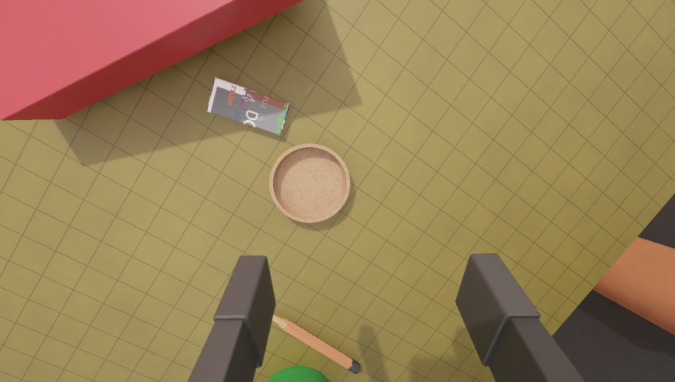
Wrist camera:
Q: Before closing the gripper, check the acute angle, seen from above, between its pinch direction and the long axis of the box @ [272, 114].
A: around 19°
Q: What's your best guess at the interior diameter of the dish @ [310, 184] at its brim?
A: around 5.7 cm
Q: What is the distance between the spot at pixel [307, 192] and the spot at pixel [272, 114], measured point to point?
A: around 6.6 cm
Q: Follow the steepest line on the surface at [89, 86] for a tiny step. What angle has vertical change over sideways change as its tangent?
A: around 90°
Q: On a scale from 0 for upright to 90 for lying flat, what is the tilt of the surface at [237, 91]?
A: around 89°
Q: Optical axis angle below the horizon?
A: around 76°
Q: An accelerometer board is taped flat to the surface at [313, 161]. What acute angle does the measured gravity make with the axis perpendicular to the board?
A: around 0°
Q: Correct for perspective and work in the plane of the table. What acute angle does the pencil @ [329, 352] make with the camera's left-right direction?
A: around 39°
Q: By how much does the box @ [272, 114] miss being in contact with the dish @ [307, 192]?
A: around 1.2 cm
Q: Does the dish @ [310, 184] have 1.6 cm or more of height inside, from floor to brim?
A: no
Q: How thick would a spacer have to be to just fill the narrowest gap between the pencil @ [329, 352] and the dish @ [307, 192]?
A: around 9.0 cm
